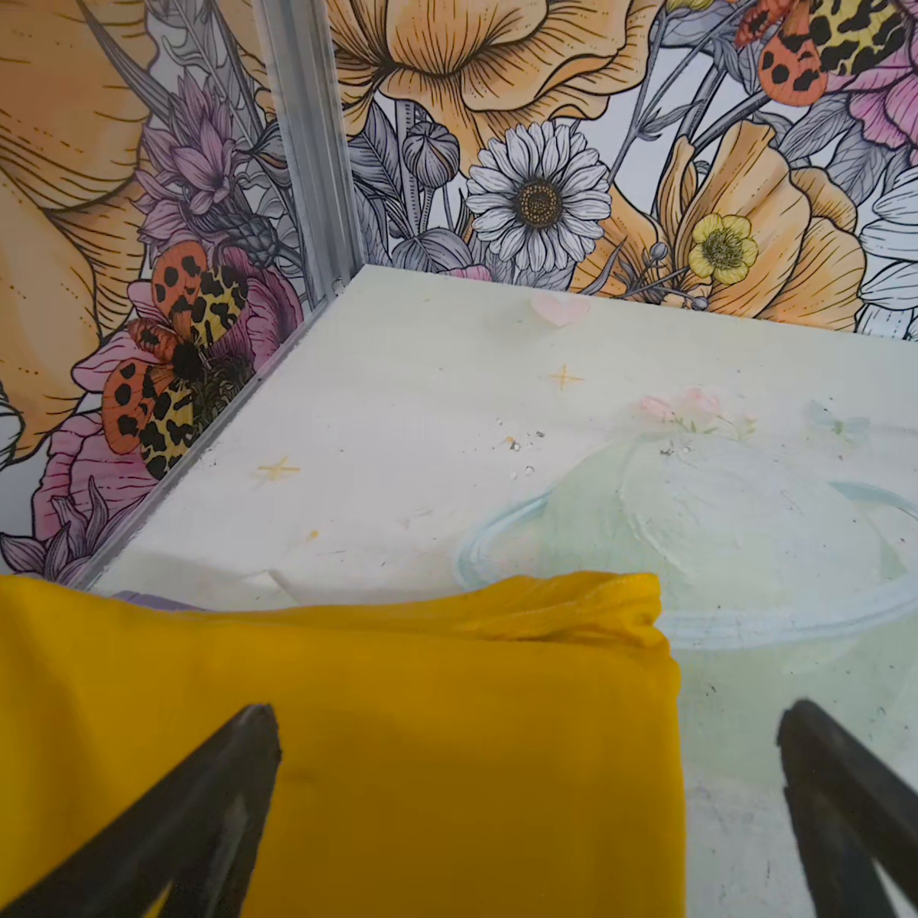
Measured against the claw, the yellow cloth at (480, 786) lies left.
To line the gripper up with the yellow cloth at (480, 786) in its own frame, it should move 0.01 meters to the left and 0.06 meters down.
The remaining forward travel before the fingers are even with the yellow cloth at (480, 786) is 0.03 meters.
